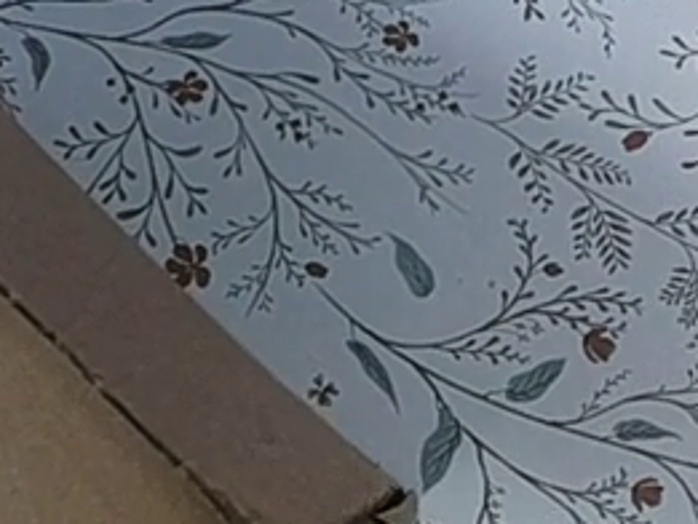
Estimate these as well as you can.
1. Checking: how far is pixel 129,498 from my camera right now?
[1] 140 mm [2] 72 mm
[1]
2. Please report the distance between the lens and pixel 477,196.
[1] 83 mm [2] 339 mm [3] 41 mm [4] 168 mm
[2]
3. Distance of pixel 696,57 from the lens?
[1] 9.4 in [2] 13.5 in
[2]
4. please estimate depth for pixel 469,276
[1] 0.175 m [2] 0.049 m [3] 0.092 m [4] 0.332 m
[4]
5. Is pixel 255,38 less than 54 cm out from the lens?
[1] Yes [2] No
[1]
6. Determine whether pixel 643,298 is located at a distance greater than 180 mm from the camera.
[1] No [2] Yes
[2]
